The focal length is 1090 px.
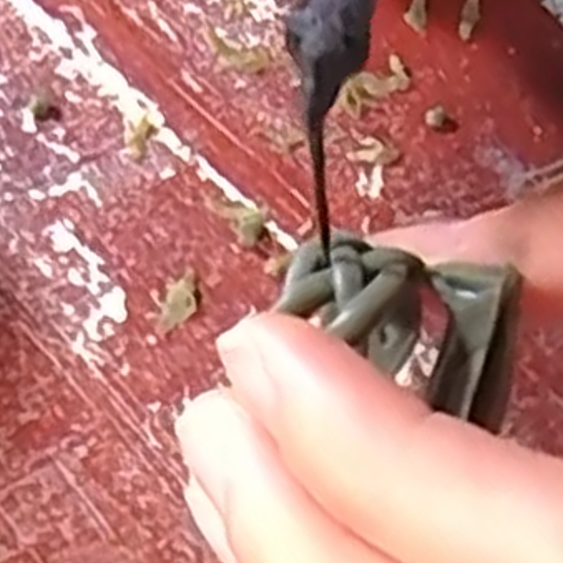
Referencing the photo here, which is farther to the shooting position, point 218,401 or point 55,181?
point 55,181

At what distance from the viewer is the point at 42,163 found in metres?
0.180

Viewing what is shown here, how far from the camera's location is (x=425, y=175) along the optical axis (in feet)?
0.595

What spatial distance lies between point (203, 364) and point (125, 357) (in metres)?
0.012

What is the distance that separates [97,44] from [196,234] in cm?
4.3

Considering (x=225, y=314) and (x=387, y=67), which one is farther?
(x=387, y=67)

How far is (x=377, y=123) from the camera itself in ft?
0.608

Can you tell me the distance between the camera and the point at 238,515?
0.110 m

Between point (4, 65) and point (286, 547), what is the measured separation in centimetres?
11.4

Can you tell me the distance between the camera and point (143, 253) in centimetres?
17.3

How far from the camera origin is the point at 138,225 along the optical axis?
175 mm

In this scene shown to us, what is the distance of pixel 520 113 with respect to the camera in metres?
0.187

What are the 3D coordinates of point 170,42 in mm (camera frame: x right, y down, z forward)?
(-20, -43, 192)

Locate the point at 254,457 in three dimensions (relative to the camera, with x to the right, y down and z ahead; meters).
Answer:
(-0.003, 0.017, 0.111)

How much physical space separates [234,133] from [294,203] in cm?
1.7

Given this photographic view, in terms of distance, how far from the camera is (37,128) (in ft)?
0.598

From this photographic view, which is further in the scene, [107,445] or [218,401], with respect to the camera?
[107,445]

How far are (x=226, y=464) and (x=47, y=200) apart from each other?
0.078 metres

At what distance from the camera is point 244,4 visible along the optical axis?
0.645ft

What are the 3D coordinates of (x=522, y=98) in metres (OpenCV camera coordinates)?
(0.042, -0.032, 0.188)

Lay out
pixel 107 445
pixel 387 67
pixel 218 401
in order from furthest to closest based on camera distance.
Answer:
1. pixel 387 67
2. pixel 107 445
3. pixel 218 401

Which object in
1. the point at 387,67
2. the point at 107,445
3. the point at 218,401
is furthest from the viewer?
the point at 387,67

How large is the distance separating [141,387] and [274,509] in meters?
0.059
